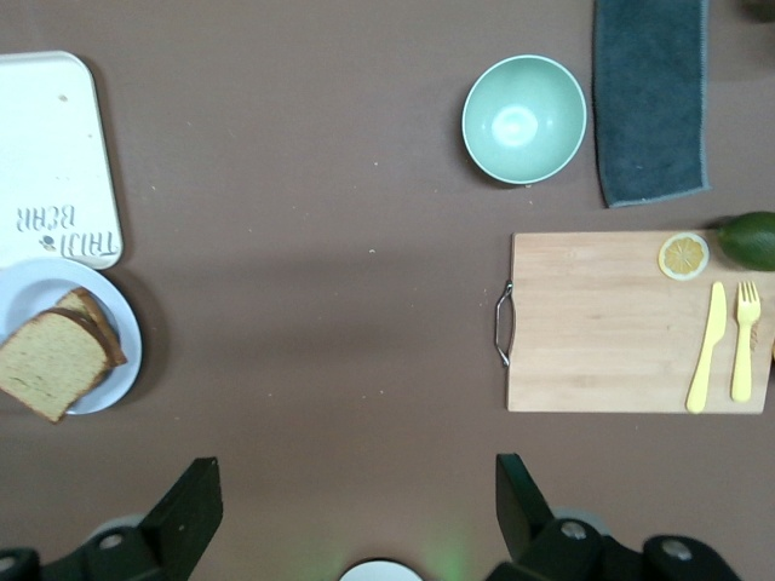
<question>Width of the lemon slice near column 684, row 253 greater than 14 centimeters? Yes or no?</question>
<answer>No</answer>
